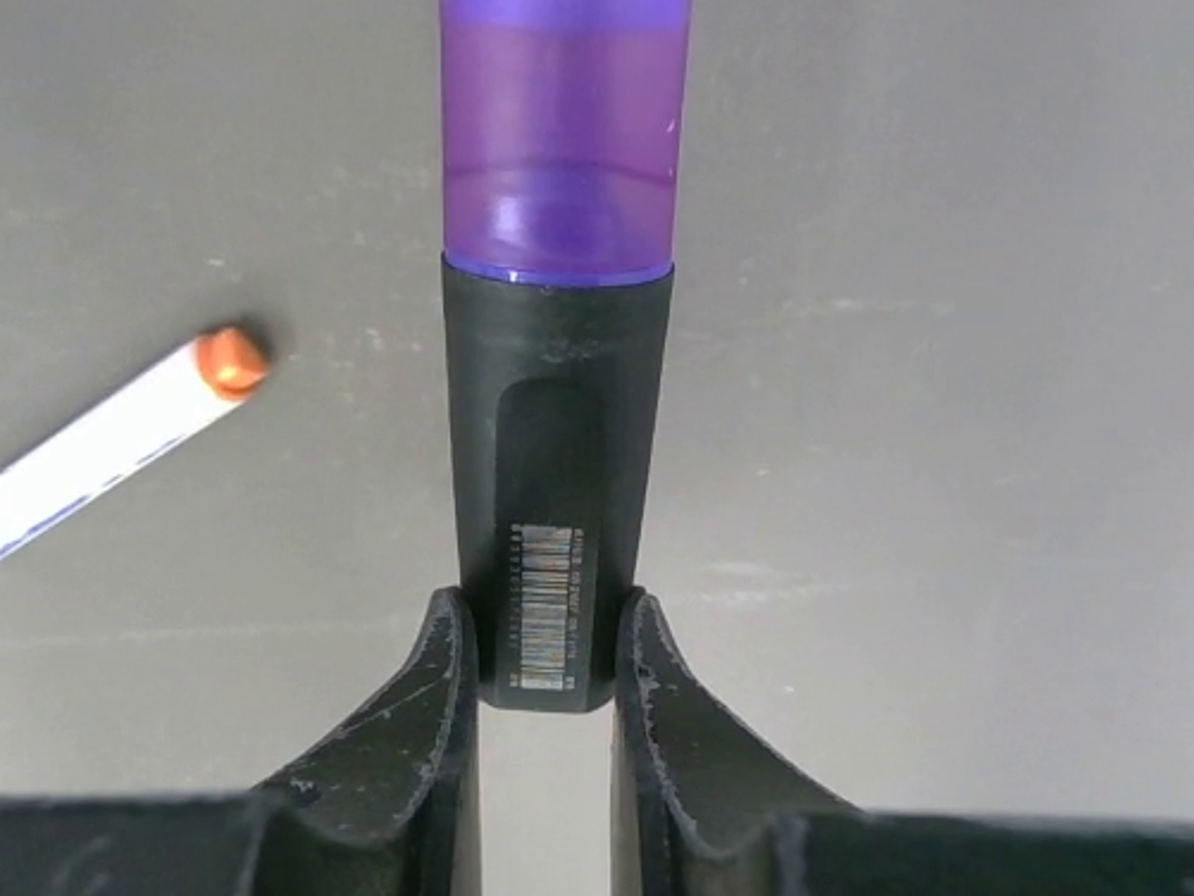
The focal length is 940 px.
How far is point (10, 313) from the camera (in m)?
0.16
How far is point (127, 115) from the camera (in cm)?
14.5
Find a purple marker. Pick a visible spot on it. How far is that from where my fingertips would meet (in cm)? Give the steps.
Where the fingertips would meet: pixel (560, 611), depth ~ 14.9 cm
Purple marker: pixel (566, 48), depth ~ 9.0 cm
Forward = object depth - fingertip depth = 9.0 - 14.9 = -5.9 cm
Right of the fingertips ~ 0.2 cm
Down from the fingertips ~ -6.2 cm
Distance = sqrt(forward**2 + right**2 + down**2) = sqrt((-5.9)**2 + 0.2**2 + (-6.2)**2) = 8.6 cm
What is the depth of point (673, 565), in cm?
18.7
